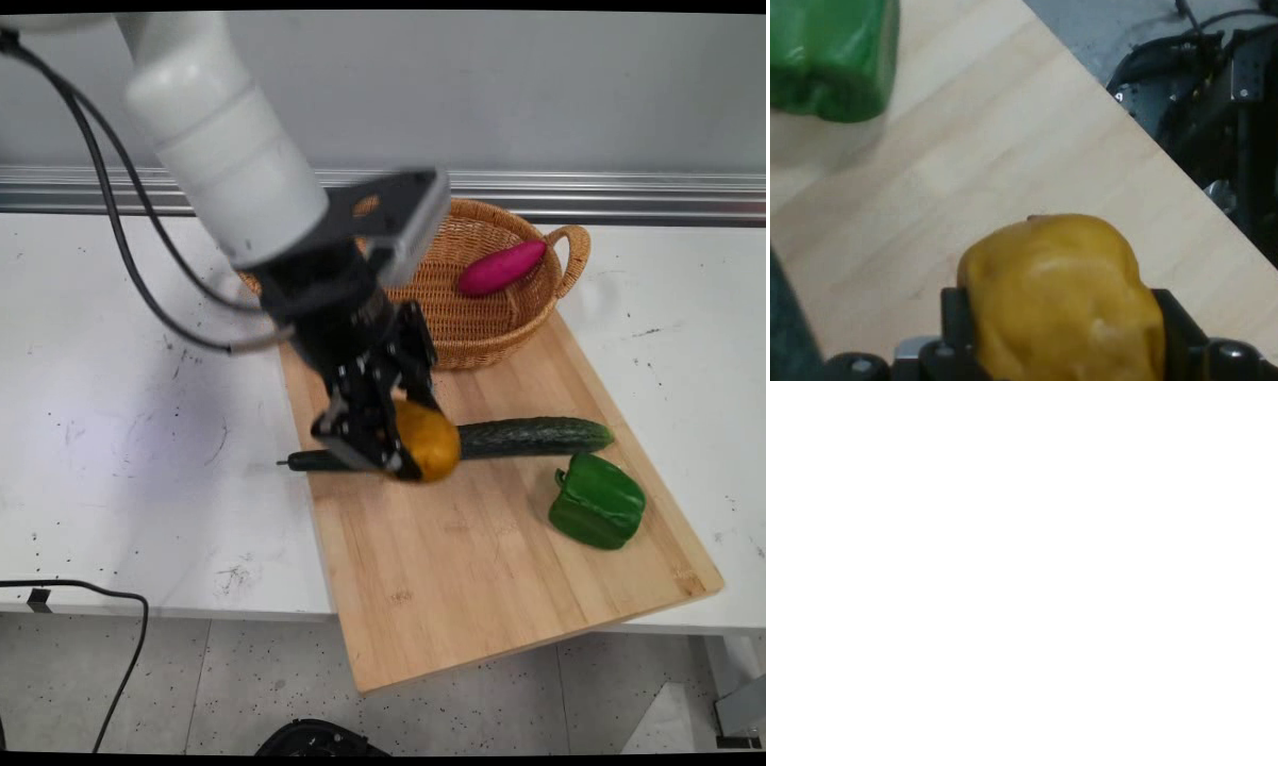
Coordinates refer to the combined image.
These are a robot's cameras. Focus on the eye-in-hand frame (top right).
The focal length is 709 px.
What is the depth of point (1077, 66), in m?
0.377
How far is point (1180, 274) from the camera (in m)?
0.347
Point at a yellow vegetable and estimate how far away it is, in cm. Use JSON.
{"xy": [1064, 321], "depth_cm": 15.9}
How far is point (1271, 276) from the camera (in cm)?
34.7
